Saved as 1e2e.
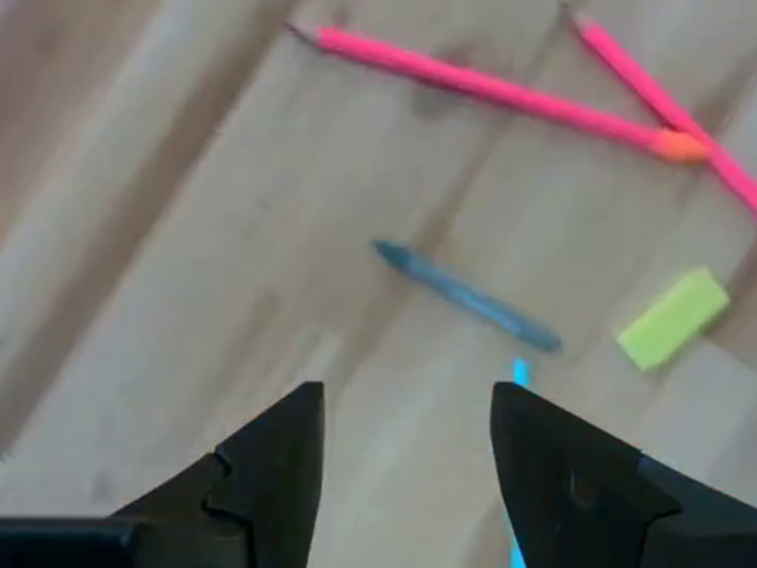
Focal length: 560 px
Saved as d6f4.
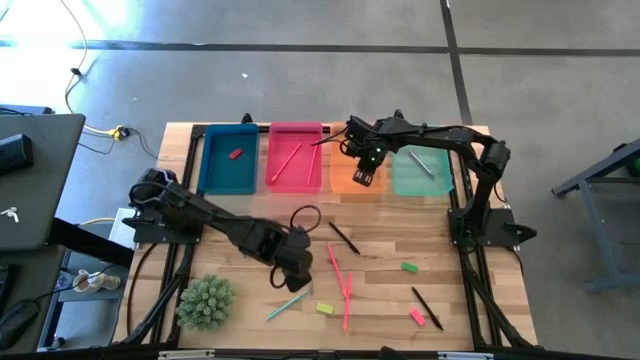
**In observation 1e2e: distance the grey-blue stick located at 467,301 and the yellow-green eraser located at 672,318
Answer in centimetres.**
Close to 9.4 centimetres.

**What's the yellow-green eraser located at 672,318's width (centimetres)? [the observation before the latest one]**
Approximately 2.4 centimetres.

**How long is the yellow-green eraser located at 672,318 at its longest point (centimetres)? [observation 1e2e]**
Roughly 5.2 centimetres.

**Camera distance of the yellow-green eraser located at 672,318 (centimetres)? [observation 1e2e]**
About 24.4 centimetres.

